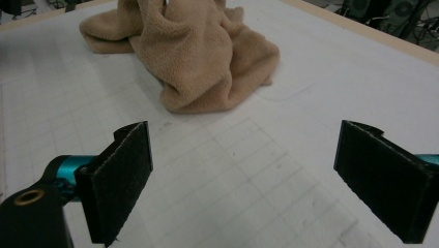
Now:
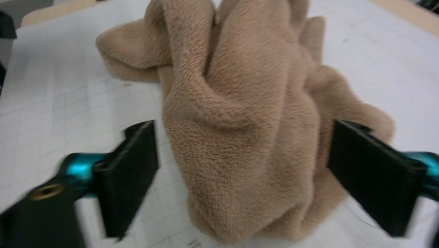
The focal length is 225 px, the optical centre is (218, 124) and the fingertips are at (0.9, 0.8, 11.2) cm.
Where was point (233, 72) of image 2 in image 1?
[177, 12]
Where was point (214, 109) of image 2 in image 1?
[169, 26]
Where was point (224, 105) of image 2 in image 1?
[173, 24]
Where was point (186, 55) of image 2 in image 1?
[151, 4]
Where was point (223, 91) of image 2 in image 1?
[172, 23]
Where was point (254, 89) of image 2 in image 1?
[188, 20]
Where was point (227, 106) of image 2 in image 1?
[175, 24]
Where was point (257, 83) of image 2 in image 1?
[190, 15]
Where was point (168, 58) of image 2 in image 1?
[136, 29]
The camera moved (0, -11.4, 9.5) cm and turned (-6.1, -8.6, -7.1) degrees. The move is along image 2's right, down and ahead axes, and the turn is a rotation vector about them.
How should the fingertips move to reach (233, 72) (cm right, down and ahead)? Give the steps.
In image 1: (177, 12)
Lens distortion: small
With the camera's turn undone = (177, 12) rotated by (6.1, 8.6, 7.1) degrees = (226, -21)
Parallax in y = -21 - 72 = -93 px
Pixels from centre = -21 - 124 = -145 px
Depth = (focal length * move down - pixels from centre * move ahead) / parallax = (225 * (-11.4) - (-145) * 9.5) / (-93) = (-2565 - (-1377.5)) / (-93) = -1187.5 / (-93) = 12.8 cm
Right of the camera = (x - centre x) * depth / focal length = (233 - 218) * 12.8 / 225 = 0.9 cm
Down from the camera = (y - centre y) * depth / focal length = (72 - 124) * 12.8 / 225 = -3.0 cm
Offset = (right, down, depth) - fingertips = (0.9, -3.0, 12.8) - (0.9, 0.8, 11.2) = (0.0, -3.8, 1.6) cm
Between the fingers? no
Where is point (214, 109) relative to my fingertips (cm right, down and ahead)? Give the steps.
In image 1: (169, 26)
Lens distortion: small
With the camera's turn undone = (169, 26) rotated by (6.1, 8.6, 7.1) degrees = (216, -5)
Parallax in y = -5 - 109 = -114 px
Pixels from centre = -5 - 124 = -129 px
Depth = (focal length * move down - pixels from centre * move ahead) / parallax = (225 * (-11.4) - (-129) * 9.5) / (-114) = (-2565 - (-1225.5)) / (-114) = -1339.5 / (-114) = 11.8 cm
Right of the camera = (x - centre x) * depth / focal length = (214 - 218) * 11.8 / 225 = -0.2 cm
Down from the camera = (y - centre y) * depth / focal length = (109 - 124) * 11.8 / 225 = -0.8 cm
Offset = (right, down, depth) - fingertips = (-0.2, -0.8, 11.8) - (0.9, 0.8, 11.2) = (-1.1, -1.6, 0.6) cm
Between the fingers? maybe
